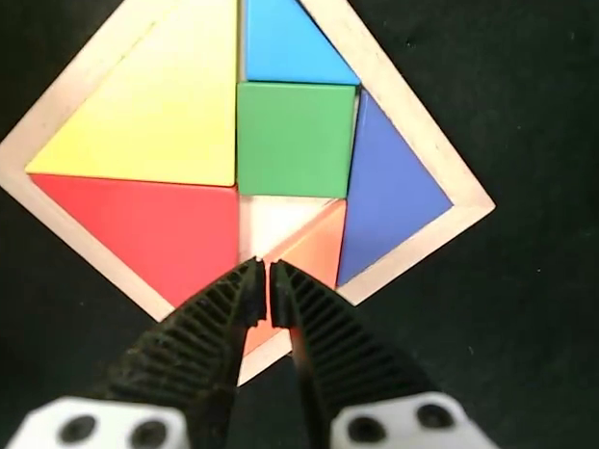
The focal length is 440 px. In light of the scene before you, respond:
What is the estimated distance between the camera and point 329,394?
0.274 ft

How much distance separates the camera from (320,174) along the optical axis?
0.139m

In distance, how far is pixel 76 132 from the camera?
13.8 cm

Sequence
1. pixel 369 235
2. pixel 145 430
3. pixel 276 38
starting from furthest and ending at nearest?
1. pixel 369 235
2. pixel 276 38
3. pixel 145 430

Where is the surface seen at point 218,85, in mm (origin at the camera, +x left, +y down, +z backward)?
(25, -43, -133)

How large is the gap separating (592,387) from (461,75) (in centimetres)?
14.4

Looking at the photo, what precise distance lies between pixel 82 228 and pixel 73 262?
17 mm

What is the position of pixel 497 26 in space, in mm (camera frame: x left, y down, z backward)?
(-59, -59, -131)

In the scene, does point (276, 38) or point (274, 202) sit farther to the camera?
point (274, 202)

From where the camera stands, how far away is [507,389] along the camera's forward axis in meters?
0.184

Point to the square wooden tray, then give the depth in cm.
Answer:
(405, 115), 13.4 cm

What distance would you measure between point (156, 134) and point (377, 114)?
0.229 ft

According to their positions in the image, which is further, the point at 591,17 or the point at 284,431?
the point at 284,431

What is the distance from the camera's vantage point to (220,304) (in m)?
0.111

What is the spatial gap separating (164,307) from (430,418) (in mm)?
113

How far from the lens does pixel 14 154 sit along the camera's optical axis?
141 mm

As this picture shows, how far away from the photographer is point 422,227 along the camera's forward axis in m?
0.148

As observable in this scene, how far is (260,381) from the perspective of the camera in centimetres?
18.2
